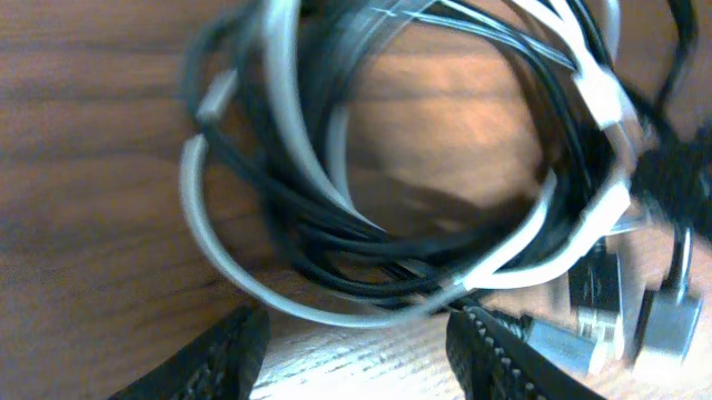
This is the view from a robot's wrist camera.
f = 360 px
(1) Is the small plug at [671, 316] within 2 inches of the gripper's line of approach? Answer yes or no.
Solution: no
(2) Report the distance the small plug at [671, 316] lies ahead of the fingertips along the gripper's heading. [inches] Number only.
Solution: 0.8
